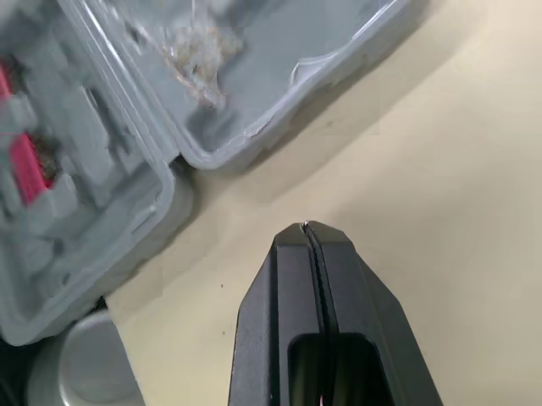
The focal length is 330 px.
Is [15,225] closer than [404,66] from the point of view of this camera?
No

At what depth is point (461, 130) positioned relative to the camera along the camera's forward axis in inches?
4.92

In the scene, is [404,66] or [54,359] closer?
[404,66]

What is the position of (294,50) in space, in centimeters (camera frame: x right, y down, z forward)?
(1.0, -7.0, 15.1)

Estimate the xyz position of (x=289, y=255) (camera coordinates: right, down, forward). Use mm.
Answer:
(4, 11, 71)

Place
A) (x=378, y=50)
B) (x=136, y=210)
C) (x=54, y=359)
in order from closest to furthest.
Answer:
(x=378, y=50)
(x=136, y=210)
(x=54, y=359)

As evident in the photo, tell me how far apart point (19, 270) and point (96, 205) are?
52mm

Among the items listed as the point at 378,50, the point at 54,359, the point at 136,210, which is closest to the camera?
the point at 378,50

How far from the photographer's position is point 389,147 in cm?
13.3

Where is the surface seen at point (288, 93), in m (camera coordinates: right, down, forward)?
(0.006, -0.040, 0.121)

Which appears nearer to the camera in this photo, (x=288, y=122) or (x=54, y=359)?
(x=288, y=122)

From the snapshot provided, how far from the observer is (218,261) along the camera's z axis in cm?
15.0

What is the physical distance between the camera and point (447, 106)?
0.13 metres

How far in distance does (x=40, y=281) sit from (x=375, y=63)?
0.19 metres

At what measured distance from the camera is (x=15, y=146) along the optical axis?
18.3cm

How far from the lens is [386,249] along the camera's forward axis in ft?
0.42

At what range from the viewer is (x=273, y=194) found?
146 mm

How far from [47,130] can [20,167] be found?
0.03 meters

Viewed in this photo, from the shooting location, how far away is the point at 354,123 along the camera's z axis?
0.447ft

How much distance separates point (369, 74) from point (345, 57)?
0.091 feet

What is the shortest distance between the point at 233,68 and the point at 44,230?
0.12m

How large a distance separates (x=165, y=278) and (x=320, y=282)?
10.9 centimetres

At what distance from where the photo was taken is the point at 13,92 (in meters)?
0.20
